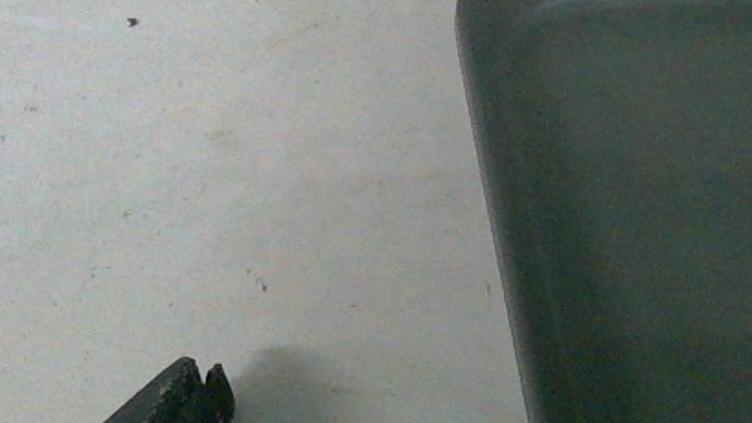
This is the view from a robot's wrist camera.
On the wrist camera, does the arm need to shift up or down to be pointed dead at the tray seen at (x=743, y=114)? Move up in the image.
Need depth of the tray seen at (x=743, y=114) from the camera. Depth: 146 mm.
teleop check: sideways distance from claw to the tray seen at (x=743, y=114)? Just about 52 mm right.
